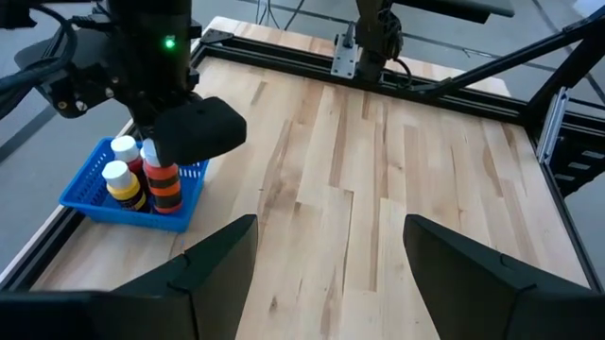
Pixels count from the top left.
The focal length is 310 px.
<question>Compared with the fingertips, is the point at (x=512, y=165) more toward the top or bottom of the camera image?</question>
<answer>top</answer>
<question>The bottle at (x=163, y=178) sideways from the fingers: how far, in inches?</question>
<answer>left 6.5 inches</answer>
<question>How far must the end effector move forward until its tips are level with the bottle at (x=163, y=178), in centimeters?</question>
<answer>21.1 centimeters</answer>
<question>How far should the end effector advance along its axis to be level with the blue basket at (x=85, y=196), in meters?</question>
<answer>0.264 meters</answer>
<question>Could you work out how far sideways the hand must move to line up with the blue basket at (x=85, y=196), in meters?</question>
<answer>left 0.298 meters</answer>
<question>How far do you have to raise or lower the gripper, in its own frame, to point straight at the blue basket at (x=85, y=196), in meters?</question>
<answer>down 0.109 meters</answer>
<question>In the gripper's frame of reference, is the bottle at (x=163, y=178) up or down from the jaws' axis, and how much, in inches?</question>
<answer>down 2.5 inches</answer>
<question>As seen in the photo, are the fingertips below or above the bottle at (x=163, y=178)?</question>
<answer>below</answer>
